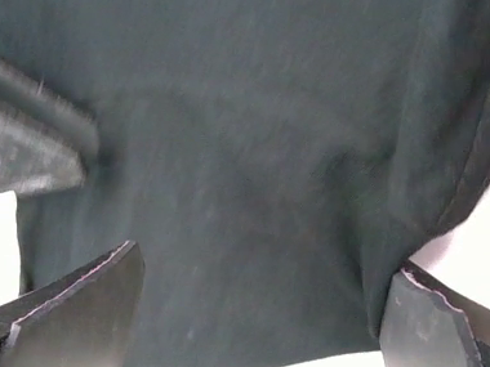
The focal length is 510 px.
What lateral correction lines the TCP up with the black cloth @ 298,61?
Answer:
1.2 cm right
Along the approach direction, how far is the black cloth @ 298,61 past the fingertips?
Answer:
about 4.3 cm
